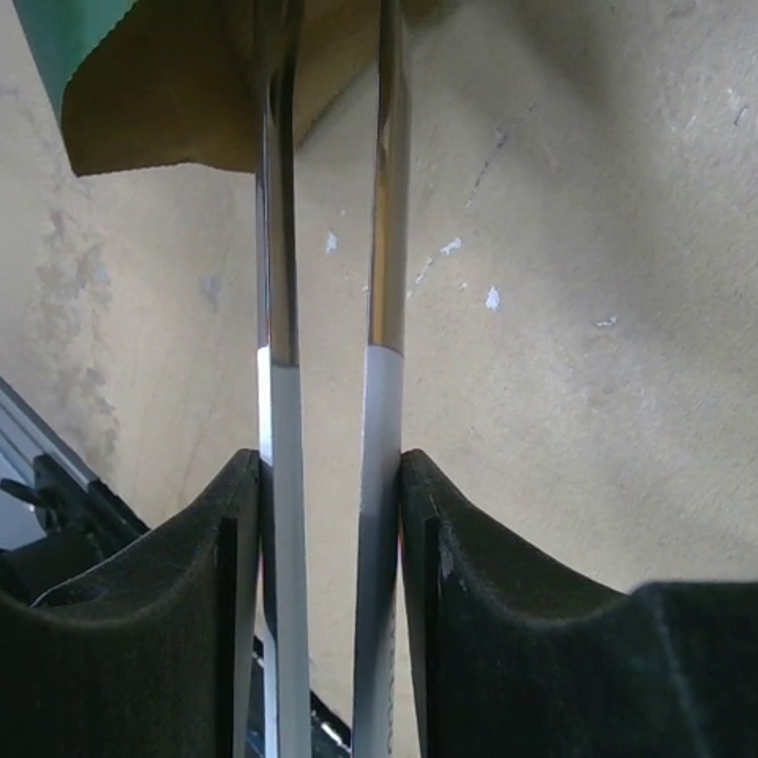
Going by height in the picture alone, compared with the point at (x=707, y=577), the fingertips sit higher.
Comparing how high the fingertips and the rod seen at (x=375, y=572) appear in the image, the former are higher.
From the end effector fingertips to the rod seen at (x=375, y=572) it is 2.8 centimeters.
